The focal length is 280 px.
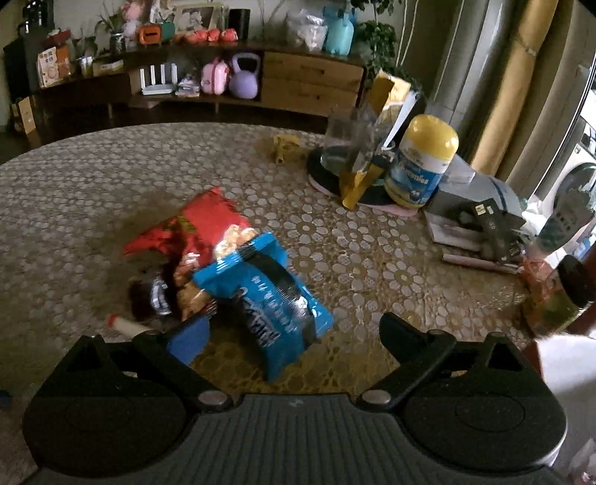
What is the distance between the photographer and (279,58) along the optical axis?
1.122 m

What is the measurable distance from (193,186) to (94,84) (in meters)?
1.824

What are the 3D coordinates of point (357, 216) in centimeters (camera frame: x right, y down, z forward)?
(6.7, -3.5, 29.6)

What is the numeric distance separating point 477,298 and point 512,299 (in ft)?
0.208

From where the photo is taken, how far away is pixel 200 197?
0.657 ft

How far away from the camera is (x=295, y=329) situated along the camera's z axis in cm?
17.5

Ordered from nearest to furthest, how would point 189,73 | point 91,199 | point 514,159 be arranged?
1. point 91,199
2. point 514,159
3. point 189,73

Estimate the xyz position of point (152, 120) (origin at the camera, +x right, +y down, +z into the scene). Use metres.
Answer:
(-0.873, -0.787, 1.416)

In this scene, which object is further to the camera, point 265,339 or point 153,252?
point 153,252

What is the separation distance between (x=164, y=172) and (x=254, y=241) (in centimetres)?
19.4

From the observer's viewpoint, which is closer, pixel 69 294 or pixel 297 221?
pixel 69 294

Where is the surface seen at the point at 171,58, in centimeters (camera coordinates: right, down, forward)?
(-73.8, -113.9, 125.6)

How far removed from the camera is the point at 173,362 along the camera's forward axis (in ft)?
0.230

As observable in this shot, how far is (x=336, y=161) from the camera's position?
0.338 metres

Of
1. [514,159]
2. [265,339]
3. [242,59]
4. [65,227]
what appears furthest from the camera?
[242,59]

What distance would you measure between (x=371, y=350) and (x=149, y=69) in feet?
6.172

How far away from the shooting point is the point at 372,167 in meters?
0.346

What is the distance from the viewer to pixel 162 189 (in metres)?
0.288

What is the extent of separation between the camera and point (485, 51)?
2.673 ft

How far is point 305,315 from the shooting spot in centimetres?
18.2

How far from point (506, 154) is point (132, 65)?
218.9 centimetres

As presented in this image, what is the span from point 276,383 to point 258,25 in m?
1.784

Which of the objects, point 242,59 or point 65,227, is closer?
point 65,227
